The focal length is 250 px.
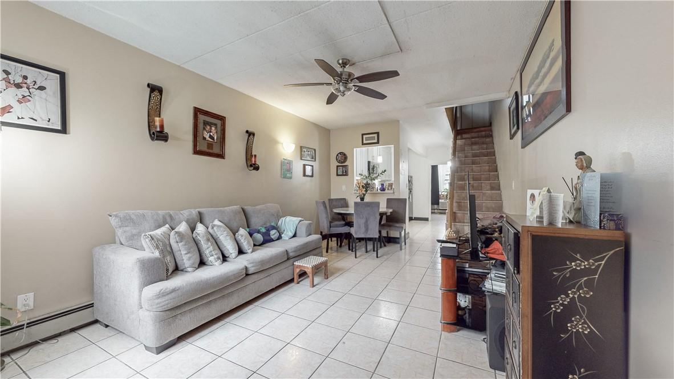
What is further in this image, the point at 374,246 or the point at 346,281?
the point at 374,246

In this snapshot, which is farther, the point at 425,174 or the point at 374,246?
the point at 425,174

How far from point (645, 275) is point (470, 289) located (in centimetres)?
139

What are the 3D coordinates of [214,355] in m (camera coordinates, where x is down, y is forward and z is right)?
(1.18, 1.79, -0.88)

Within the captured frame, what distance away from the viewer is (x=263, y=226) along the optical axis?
139 inches

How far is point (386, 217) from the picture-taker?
5.19 m

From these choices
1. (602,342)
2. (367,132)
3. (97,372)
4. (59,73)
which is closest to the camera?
(602,342)

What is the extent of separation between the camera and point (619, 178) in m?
1.01

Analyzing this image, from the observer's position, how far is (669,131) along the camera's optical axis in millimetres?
770

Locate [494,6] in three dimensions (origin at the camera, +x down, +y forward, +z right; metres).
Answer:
(-1.48, 2.02, 1.27)

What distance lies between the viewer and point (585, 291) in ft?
2.93

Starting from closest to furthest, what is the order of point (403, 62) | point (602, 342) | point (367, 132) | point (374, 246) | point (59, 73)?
point (602, 342), point (59, 73), point (403, 62), point (374, 246), point (367, 132)

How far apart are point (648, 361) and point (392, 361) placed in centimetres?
127

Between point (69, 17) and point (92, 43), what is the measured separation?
21 centimetres

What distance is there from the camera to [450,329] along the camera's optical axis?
205 centimetres

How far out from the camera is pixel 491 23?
7.30 ft

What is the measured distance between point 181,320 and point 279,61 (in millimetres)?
2706

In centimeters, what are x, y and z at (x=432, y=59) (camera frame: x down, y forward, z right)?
(-148, 286, 109)

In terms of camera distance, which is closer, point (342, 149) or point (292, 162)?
point (292, 162)

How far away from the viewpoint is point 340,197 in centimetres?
600

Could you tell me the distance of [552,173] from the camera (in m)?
1.86

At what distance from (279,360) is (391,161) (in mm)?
4992

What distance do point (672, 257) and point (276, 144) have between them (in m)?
4.44
